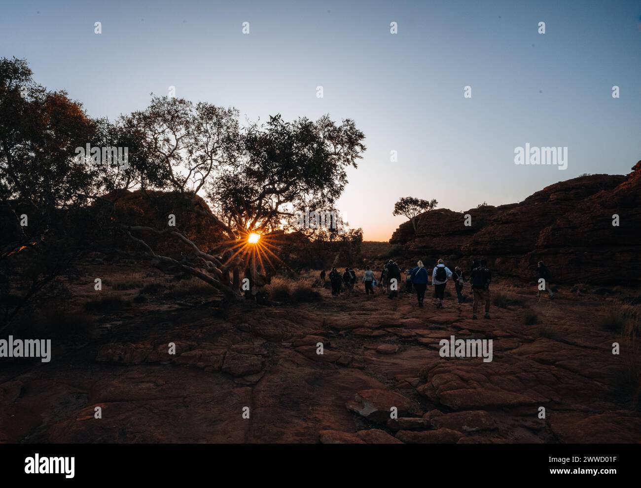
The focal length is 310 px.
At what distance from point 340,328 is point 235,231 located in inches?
277

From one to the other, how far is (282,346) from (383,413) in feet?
14.2

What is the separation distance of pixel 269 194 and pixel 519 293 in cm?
1622

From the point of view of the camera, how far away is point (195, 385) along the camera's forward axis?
6309 millimetres

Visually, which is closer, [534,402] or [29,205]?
[534,402]

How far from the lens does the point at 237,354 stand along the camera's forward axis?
783 cm

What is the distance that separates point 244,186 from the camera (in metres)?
13.5

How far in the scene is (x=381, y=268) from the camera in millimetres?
39719

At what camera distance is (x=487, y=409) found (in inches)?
204

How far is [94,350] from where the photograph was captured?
8.57 m

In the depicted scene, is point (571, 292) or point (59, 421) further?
point (571, 292)

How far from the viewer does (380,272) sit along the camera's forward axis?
1421 inches

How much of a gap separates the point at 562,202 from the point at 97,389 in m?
32.3

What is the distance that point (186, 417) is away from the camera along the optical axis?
16.6ft

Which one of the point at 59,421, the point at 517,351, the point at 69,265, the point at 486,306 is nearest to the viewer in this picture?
the point at 59,421

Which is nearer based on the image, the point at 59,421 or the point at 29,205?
the point at 59,421

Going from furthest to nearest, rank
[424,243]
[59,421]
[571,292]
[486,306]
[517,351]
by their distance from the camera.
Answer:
1. [424,243]
2. [571,292]
3. [486,306]
4. [517,351]
5. [59,421]

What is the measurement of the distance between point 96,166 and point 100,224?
90.2 inches

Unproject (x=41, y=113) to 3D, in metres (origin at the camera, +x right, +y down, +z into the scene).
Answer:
(-9.23, -4.33, 10.38)

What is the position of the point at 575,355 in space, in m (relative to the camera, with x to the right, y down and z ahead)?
(5.97, 2.61, 7.34)

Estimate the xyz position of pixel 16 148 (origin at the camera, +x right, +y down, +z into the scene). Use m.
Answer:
(-9.24, -2.89, 9.54)

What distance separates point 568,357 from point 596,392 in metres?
1.81

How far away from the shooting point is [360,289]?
2173 centimetres
